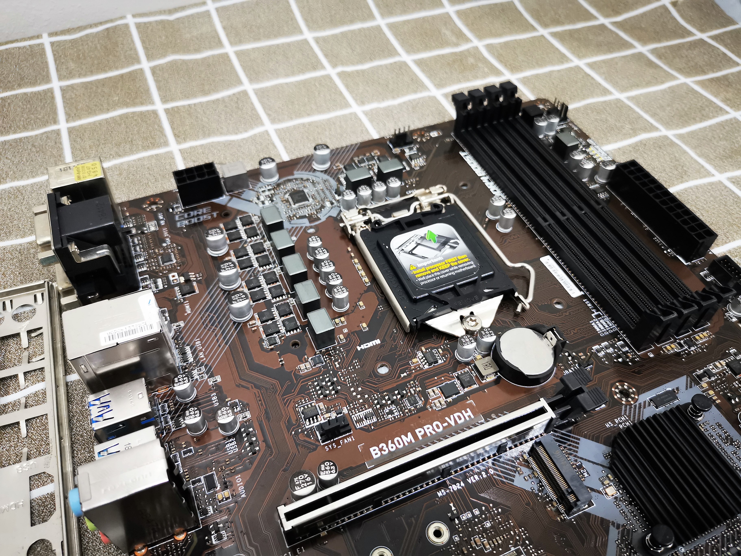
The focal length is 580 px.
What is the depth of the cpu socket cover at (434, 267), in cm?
22.9
